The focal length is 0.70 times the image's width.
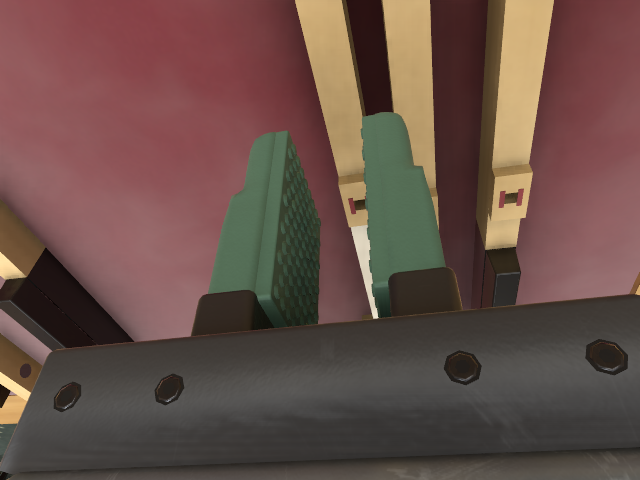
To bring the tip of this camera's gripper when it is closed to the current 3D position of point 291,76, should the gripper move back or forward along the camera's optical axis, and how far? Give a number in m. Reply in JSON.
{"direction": "forward", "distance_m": 0.032}

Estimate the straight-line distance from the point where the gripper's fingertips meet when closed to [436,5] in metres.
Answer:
0.065

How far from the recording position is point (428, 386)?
0.197ft

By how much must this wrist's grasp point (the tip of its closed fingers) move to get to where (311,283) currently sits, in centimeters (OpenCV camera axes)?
(-0.8, 3.0, -0.9)

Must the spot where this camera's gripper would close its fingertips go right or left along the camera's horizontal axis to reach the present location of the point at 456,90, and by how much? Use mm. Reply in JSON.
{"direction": "right", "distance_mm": 44}

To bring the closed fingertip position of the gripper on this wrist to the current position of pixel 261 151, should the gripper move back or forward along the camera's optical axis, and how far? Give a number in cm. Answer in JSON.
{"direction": "back", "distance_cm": 1.7}

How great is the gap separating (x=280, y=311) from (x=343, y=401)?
0.031 meters

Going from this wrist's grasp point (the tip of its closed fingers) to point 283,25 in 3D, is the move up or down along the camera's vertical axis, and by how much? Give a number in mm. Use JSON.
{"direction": "up", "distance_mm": 52}

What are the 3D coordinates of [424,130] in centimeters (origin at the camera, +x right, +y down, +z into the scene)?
(3.5, -3.7, 15.3)

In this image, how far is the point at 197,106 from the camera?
172 mm

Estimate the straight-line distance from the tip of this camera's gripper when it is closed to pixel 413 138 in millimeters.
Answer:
40

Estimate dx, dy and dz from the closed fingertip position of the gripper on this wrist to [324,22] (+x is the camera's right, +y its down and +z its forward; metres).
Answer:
(-0.004, -0.044, -0.001)

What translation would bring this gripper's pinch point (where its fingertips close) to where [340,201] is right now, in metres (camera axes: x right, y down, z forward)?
(0.004, 0.001, 0.074)

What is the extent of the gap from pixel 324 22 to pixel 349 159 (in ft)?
0.159

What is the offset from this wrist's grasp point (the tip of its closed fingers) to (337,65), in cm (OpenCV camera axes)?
(0.0, -3.5, 0.8)

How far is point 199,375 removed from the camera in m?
0.069

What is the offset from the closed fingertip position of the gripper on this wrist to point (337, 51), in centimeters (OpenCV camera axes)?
(0.0, -3.8, 0.4)

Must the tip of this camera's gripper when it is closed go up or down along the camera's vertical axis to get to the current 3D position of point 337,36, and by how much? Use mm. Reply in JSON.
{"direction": "up", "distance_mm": 41}

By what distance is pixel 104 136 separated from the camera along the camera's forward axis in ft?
0.602
